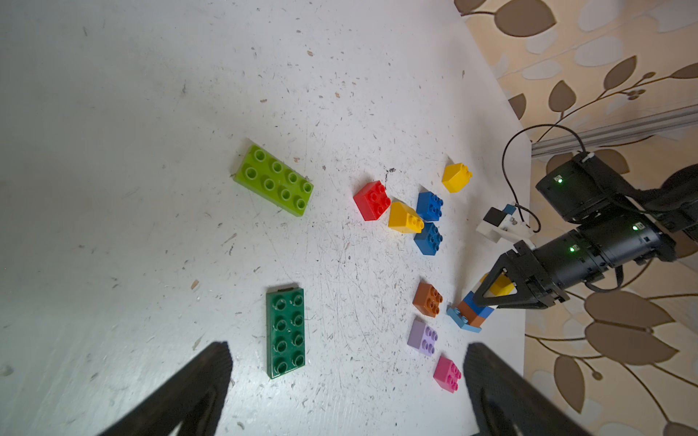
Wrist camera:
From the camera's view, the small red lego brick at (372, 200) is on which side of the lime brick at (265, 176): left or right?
right

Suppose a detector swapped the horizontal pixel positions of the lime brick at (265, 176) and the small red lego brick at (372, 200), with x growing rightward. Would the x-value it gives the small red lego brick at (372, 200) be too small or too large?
too small

